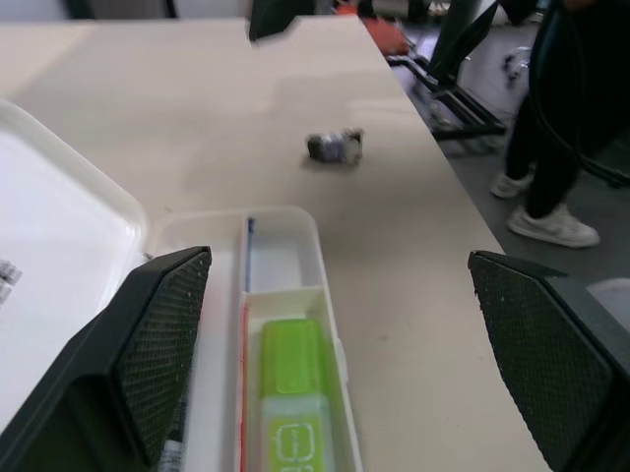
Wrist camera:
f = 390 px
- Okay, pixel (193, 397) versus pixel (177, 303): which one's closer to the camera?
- Pixel (177, 303)
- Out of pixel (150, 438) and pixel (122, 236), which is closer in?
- Pixel (150, 438)
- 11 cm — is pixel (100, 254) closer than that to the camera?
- No
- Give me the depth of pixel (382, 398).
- 15.8 cm
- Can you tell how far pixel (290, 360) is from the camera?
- 15.4 cm
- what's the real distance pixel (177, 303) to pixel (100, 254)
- 12.7 cm
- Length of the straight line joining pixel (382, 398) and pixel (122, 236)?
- 15.0 cm
